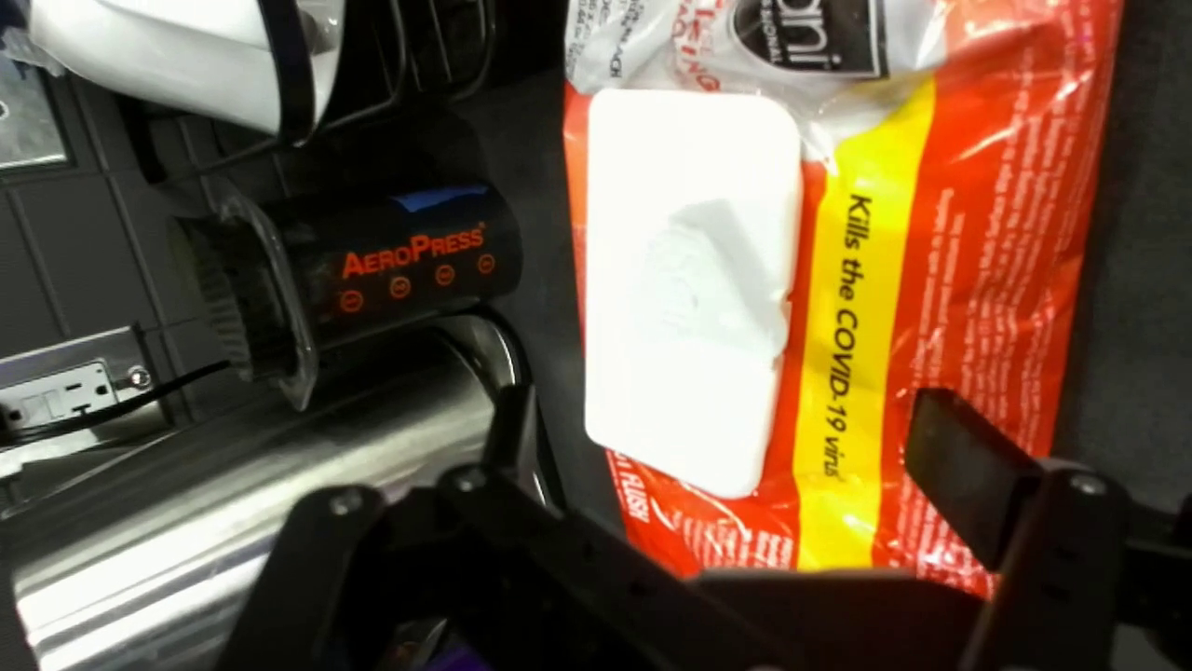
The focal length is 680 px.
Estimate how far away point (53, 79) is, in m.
0.40
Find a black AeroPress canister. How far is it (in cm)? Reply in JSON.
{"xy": [400, 252], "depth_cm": 30.8}
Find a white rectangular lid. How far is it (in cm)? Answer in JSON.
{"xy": [689, 270], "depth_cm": 17.6}
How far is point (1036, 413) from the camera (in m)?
0.16
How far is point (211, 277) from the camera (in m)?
0.28
